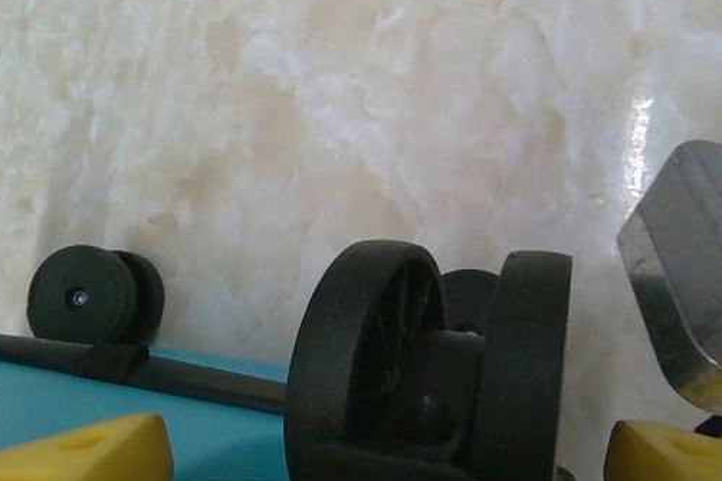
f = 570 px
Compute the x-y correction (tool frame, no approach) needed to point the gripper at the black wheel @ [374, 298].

Shift it 2 millimeters left and 21 millimeters up.

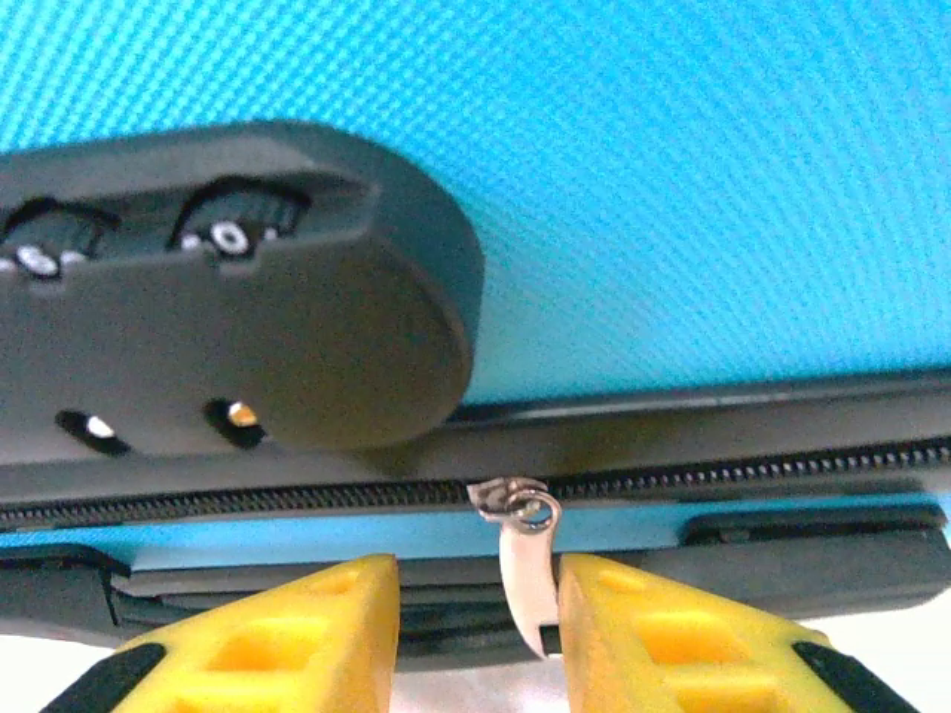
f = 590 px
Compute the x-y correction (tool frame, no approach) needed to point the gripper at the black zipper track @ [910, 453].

Shift it 62 millimeters right and 24 millimeters up.

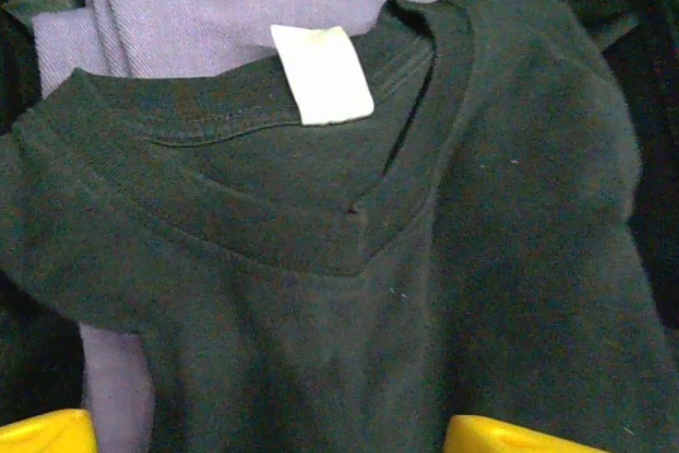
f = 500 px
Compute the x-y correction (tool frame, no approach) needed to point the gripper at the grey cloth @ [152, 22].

Shift it 46 millimeters left and 70 millimeters up.

